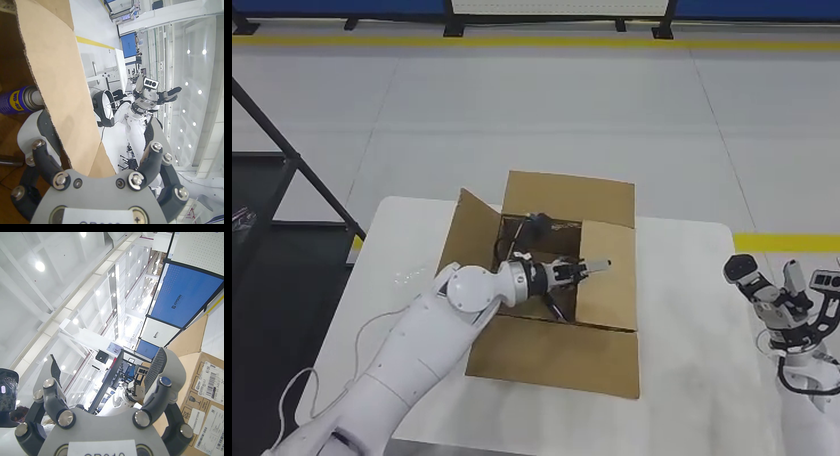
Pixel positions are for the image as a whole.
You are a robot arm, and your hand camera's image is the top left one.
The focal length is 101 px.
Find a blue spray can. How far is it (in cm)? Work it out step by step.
Position in the image: (14, 102)
Edge pixels: (14, 90), (22, 113)
Apparent size = sqrt((22 - 14)^2 + (113 - 90)^2) = 24 px
Actual size ≈ 4.0 cm
Distance = focal length * actual size / apparent size = 101 * 4.0 / 24 = 16.8 cm
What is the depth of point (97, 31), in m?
2.59
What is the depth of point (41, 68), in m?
0.10
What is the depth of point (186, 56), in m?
6.12
